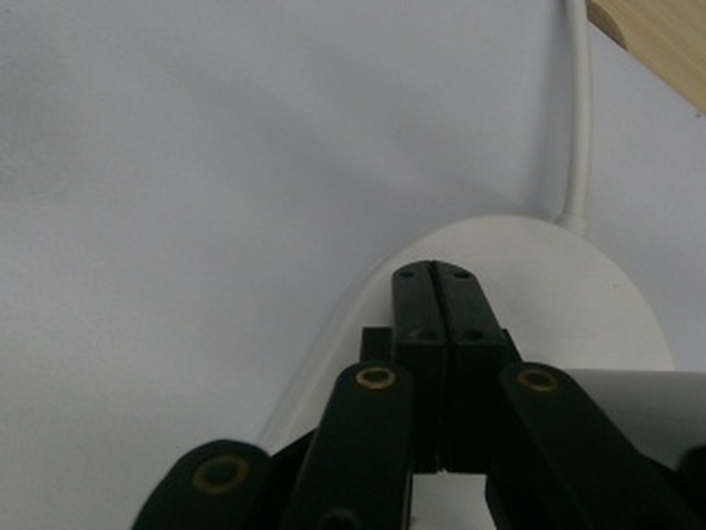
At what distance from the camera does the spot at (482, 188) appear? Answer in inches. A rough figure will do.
6 in
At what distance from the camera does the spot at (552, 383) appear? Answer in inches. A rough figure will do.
3 in
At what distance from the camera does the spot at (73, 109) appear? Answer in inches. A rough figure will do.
5 in
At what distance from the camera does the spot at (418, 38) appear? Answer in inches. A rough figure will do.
6 in
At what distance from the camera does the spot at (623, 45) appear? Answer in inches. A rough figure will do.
8 in
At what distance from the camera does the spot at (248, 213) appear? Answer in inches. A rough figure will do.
6 in
